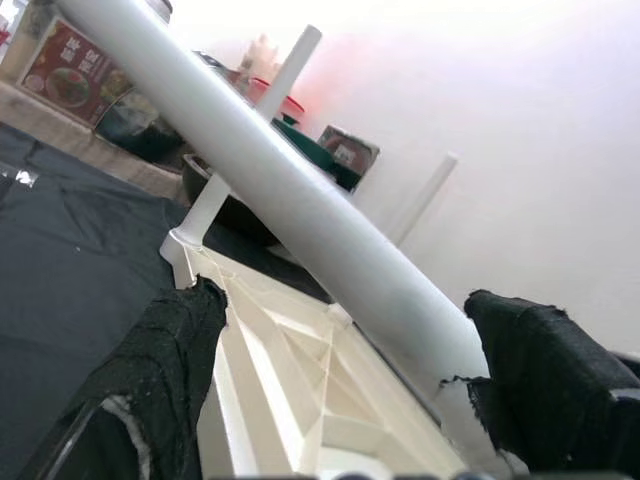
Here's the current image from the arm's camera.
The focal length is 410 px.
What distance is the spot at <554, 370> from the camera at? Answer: The depth is 7.1 centimetres.
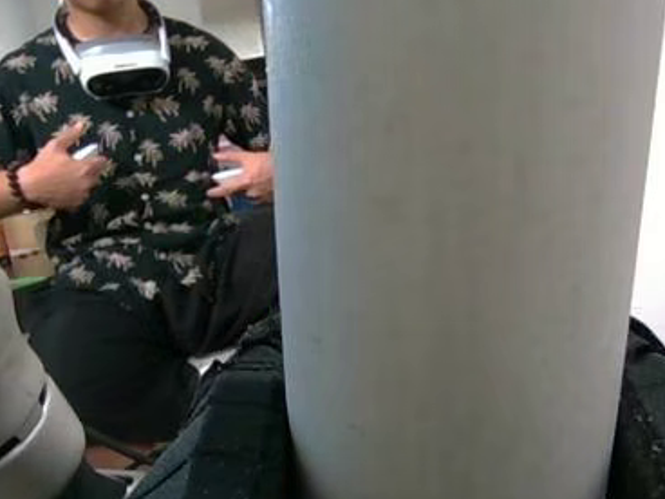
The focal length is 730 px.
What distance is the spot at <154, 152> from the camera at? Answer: The depth is 116.9 centimetres.
